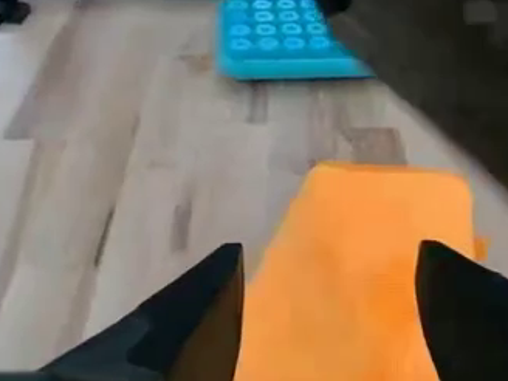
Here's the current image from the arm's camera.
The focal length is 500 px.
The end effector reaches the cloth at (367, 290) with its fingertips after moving 3 cm right, 8 cm down and 11 cm forward.
